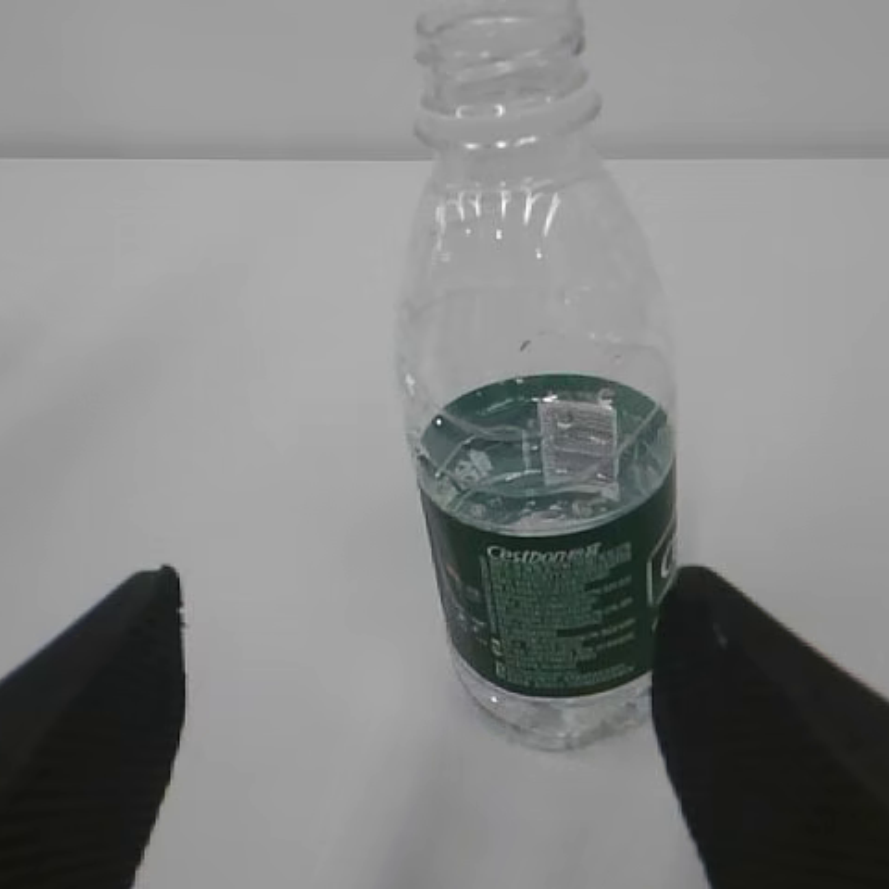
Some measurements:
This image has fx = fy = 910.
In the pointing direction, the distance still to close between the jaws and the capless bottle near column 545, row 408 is 7cm.
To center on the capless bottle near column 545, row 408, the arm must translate right.
